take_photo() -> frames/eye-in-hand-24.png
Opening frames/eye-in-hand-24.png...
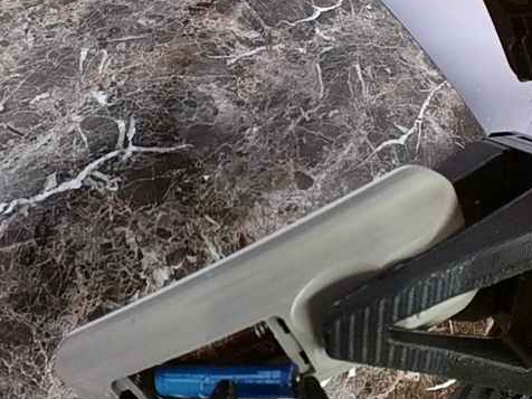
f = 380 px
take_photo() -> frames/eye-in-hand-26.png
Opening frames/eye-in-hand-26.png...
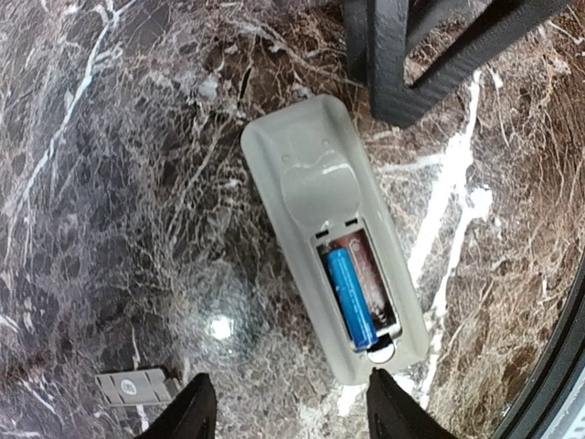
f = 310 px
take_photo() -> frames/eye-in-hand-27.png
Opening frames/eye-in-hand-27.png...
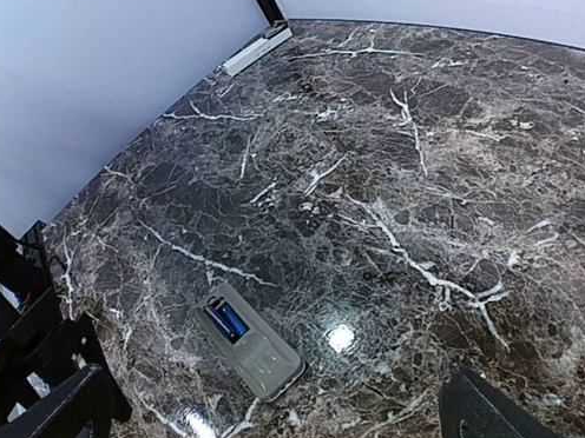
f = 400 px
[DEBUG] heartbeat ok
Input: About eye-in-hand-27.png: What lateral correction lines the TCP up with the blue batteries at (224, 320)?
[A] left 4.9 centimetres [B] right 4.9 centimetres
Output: A
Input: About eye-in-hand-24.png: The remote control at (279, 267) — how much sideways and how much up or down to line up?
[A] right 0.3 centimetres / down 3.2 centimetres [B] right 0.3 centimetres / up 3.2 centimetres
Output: B
